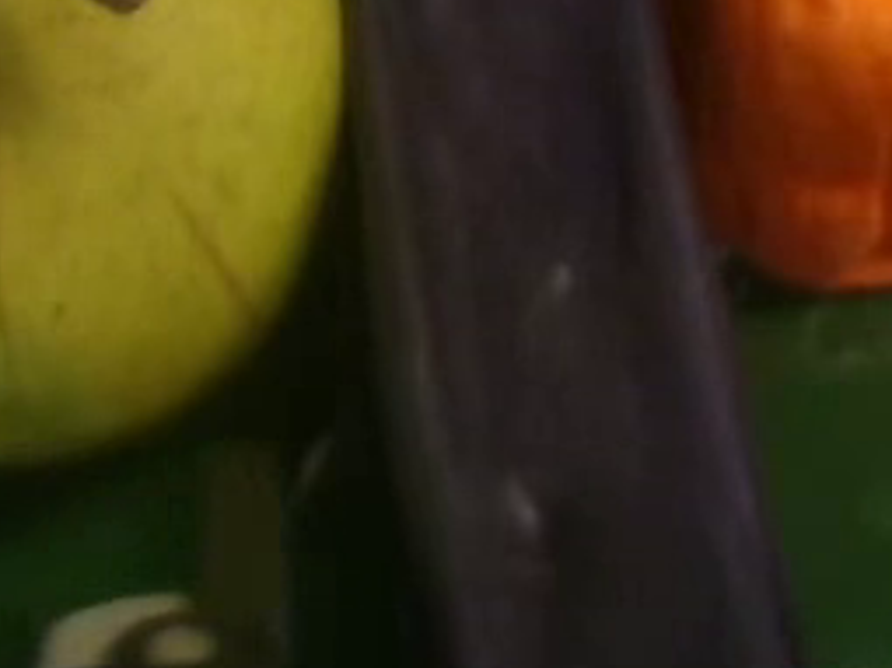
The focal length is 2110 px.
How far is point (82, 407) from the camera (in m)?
0.209
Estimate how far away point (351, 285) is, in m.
0.224
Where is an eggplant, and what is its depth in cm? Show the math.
Position in the image: (547, 316)
Opposite edges: (368, 350), (717, 275)
Size in the image = sqrt((717 - 368)**2 + (350 - 275)**2) = 357 px
Actual size ~ 3.5 cm
Distance from the camera = focal length * actual size / size in the image = 2110 * 3.5 / 357 = 20.7 cm
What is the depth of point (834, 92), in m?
0.225
